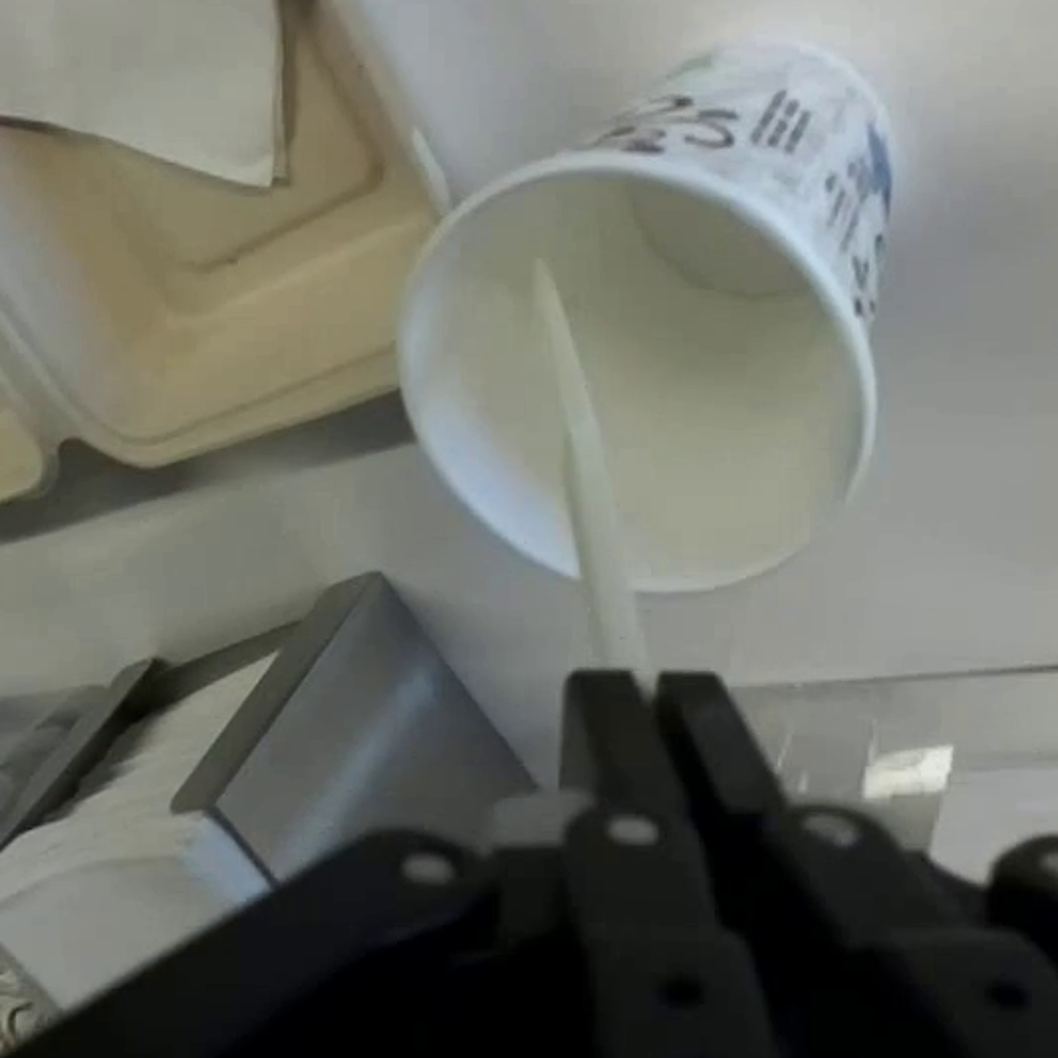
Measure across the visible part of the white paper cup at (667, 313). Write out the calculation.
True span: about 8.3 cm
Edge pixels: (406, 294), (867, 329)
Span in the image = sqrt((867 - 406)^2 + (329 - 294)^2) = 462 px
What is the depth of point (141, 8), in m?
0.376
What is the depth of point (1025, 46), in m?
0.304
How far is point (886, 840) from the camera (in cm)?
12.7
